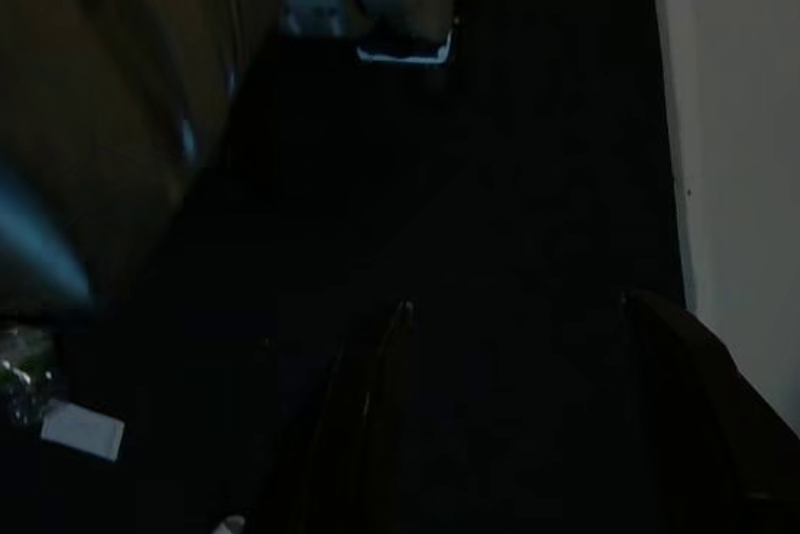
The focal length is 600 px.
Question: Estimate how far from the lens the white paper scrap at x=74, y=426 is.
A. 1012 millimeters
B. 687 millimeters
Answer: B

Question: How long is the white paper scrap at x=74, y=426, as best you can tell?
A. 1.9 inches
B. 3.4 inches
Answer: B

